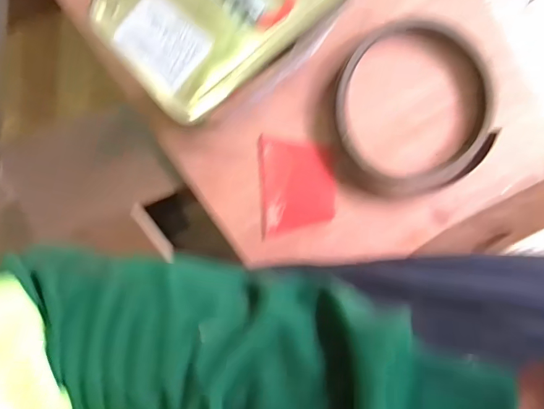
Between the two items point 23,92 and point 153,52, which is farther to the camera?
point 23,92

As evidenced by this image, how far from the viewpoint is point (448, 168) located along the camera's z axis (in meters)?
0.495

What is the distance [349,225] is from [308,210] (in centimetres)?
5.6

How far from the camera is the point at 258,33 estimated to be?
248 millimetres

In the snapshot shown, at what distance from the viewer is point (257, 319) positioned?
0.194m

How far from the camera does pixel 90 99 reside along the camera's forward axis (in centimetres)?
62.8

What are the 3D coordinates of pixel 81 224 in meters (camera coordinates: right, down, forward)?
(-0.210, 0.022, 0.486)

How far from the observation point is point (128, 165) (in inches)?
19.25

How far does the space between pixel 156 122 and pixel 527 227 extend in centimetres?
49.0

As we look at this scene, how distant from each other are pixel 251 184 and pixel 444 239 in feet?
1.085

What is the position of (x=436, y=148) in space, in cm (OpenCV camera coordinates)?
(19.1, -6.6, 49.2)

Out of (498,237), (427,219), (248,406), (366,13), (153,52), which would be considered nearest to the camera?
(248,406)

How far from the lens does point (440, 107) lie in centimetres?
48.1

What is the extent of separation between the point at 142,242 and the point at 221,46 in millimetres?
316

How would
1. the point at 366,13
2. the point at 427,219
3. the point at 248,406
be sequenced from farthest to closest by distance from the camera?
1. the point at 427,219
2. the point at 366,13
3. the point at 248,406

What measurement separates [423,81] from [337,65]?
3.85 inches

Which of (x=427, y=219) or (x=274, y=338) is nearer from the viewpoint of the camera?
(x=274, y=338)

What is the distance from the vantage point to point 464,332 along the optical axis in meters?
0.298

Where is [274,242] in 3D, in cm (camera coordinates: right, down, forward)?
(0.4, 4.5, 50.7)

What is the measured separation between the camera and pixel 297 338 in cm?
18.4

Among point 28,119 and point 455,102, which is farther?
point 28,119

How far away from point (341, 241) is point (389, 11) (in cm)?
26.9

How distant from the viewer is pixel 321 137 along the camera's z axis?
487 millimetres
